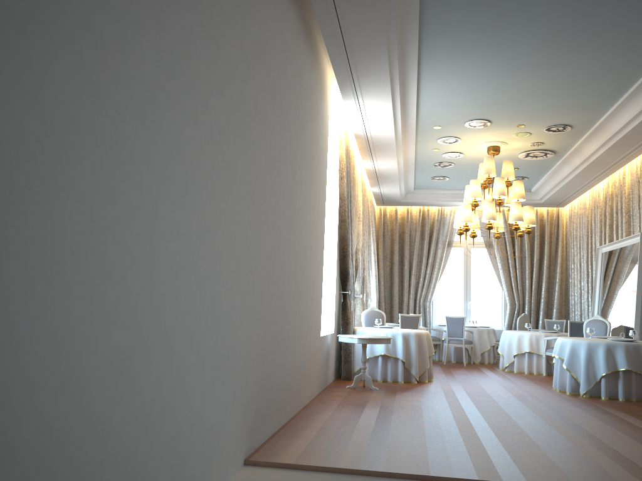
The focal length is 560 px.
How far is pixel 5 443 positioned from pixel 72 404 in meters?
0.34

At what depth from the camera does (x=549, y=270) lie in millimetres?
14808

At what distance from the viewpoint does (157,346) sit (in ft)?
8.82

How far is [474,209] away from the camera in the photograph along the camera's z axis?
10075 mm

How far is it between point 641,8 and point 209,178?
5.01 meters

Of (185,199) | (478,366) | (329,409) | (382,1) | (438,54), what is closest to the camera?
(185,199)

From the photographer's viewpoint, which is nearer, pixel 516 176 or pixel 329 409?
pixel 329 409

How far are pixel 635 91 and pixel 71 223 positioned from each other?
789 cm

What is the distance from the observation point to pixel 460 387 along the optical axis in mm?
8764

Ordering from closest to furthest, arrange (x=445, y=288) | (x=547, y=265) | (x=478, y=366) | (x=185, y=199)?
(x=185, y=199) < (x=478, y=366) < (x=547, y=265) < (x=445, y=288)

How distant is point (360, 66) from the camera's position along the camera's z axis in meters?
6.68

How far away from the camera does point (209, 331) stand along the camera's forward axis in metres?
3.39

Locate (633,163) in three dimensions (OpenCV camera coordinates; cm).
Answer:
(590, -145, 1049)

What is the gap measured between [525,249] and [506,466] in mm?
11357

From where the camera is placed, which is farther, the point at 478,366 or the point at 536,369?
the point at 478,366

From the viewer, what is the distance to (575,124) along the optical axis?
914 cm

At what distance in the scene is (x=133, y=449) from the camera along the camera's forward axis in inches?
97.6

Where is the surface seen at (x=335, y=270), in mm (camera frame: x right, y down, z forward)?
(241, 497, 9085)

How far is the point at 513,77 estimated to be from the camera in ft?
24.5

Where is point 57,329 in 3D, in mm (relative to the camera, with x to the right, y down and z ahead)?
(-912, 308, 1929)

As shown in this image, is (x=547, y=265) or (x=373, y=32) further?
(x=547, y=265)

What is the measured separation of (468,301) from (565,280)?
2545mm

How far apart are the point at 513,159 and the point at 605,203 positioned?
7.89 ft
